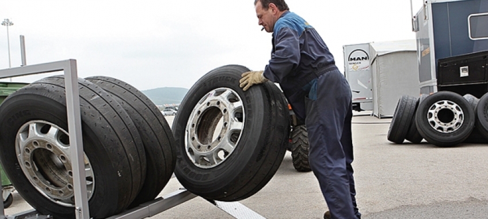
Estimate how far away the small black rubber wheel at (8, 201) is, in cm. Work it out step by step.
Edge pixels: (13, 196), (3, 207)
Physical span ≈ 16.7 cm
Apparent span = √((13 − 3)² + (207 − 196)²) = 15 px
Focal length ≈ 440 px
Distance = focal length × physical span ÷ apparent span = 440 × 16.7 ÷ 15 = 489.9 cm
